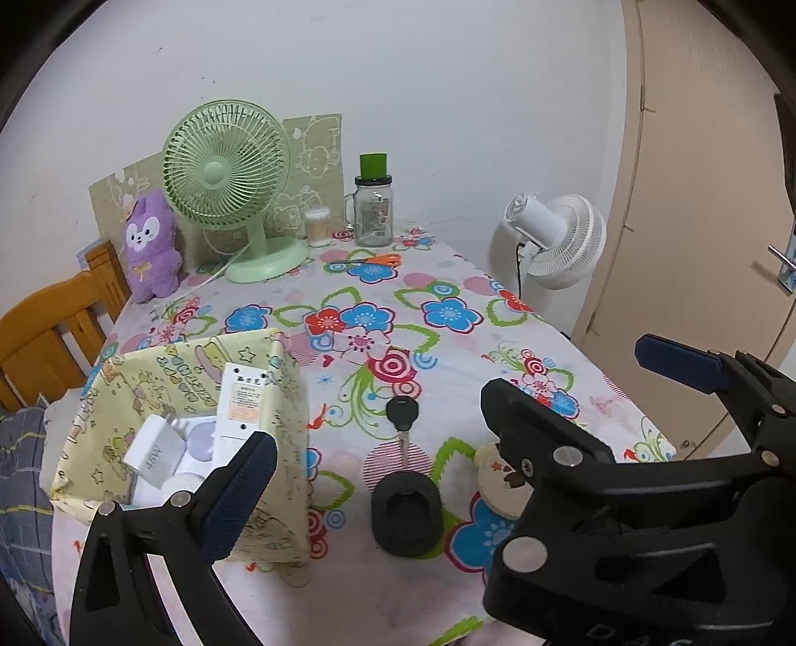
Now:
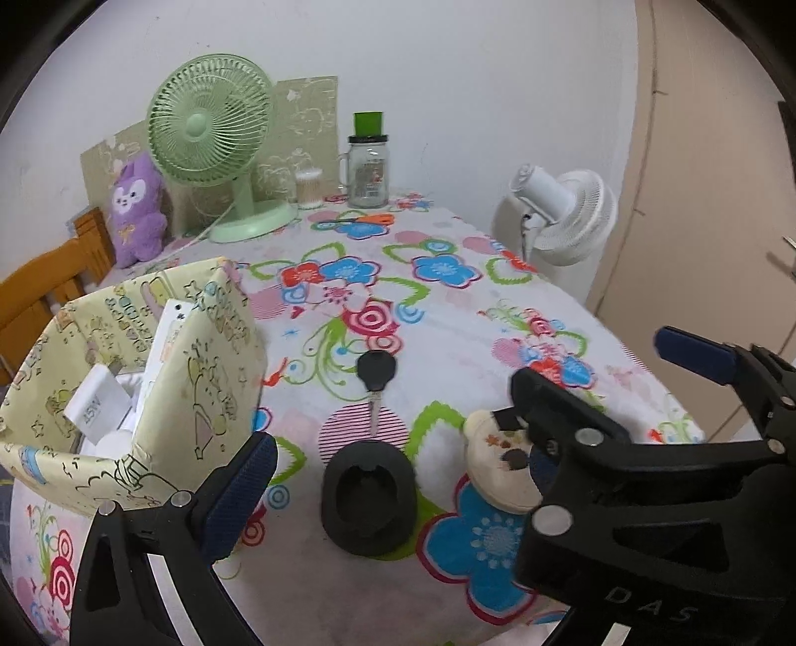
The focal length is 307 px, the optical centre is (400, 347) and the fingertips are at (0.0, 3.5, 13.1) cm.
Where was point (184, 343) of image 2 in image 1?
[270, 415]
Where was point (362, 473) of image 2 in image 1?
[403, 497]
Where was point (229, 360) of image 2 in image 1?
[293, 417]
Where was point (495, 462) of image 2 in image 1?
[500, 483]
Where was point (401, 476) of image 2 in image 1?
[431, 497]
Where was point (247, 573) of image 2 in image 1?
[316, 580]
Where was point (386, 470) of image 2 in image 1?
[421, 494]
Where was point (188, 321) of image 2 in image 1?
[266, 394]
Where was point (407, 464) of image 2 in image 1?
[433, 487]
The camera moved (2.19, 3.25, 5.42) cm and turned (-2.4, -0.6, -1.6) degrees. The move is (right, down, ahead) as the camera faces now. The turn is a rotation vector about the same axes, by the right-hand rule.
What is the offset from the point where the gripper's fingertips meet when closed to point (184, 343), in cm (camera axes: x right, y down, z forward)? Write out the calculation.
Same point in image 1: (270, 415)
Lens distortion: too large to triangulate
Depth: about 11.2 cm
Right of the camera: about -9.7 cm
Down from the camera: about -0.2 cm
Offset = (right, down, depth) - fingertips = (-9.7, -0.2, 11.2) - (0.0, 3.5, 13.1) = (-9.7, -3.7, -1.9) cm
Would closing now pinch that exact spot? no
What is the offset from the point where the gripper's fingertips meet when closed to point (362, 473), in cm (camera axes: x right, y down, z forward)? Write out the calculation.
Same point in image 1: (403, 497)
Lens distortion: small
With the camera's turn undone = (403, 497) rotated by (2.4, 0.6, 1.6) degrees = (402, 481)
Disparity in x = 402 - 362 = 40 px
Pixels from centre = 402 - 400 = 2 px
Depth = (focal length * move right - pixels from centre * move ahead) / disparity = (307 * 2.19 - 2 * 5.42) / 40 = (672.33 - 10.84) / 40 = 661.49 / 40 = 16.5 cm
Right of the camera: about -2.2 cm
Down from the camera: about 7.3 cm
Offset = (right, down, depth) - fingertips = (-2.2, 7.3, 16.5) - (0.0, 3.5, 13.1) = (-2.2, 3.8, 3.4) cm
Would closing now pinch that exact spot? no
